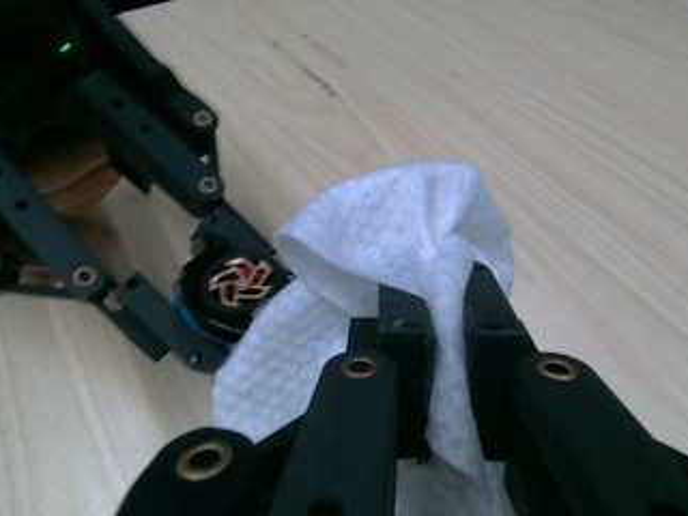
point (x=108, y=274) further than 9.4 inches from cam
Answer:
no
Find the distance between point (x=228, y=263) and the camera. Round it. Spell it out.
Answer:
five inches
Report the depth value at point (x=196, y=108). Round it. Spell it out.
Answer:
six inches
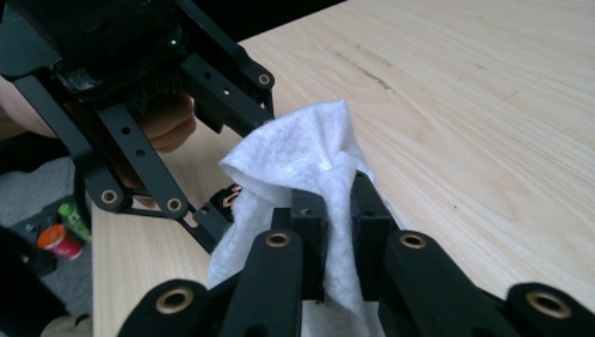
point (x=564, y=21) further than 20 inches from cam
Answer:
no
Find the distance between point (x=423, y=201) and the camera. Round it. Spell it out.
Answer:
seven inches
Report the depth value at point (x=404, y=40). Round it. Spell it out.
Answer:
thirteen inches
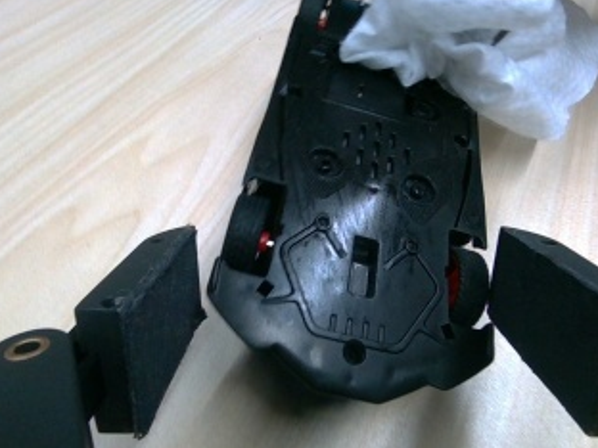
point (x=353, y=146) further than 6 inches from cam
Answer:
no
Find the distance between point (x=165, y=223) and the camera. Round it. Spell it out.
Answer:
six inches
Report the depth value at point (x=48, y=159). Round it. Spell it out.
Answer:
six inches
